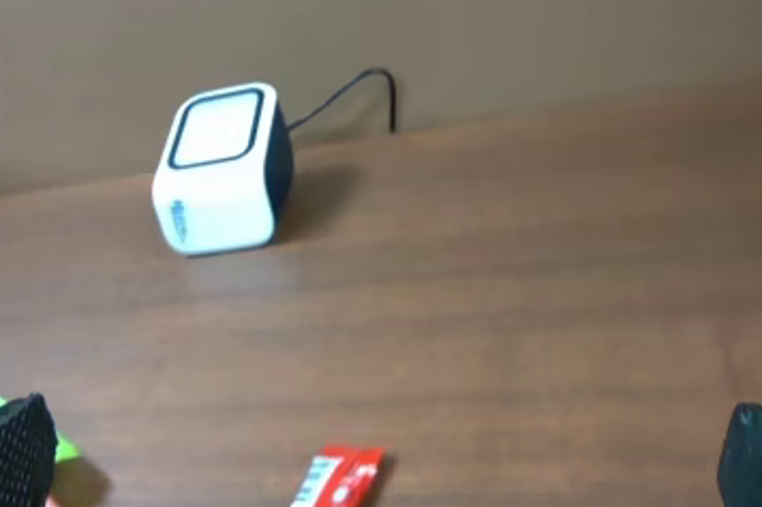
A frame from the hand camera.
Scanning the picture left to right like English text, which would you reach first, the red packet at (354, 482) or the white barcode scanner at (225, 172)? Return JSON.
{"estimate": "the white barcode scanner"}
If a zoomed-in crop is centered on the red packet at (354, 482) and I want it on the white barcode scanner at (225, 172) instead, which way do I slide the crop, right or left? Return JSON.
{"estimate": "left"}
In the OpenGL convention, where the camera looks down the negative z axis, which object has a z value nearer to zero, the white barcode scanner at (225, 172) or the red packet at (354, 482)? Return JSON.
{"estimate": "the red packet"}
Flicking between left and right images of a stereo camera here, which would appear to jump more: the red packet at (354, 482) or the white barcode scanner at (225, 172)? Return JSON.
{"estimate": "the red packet"}
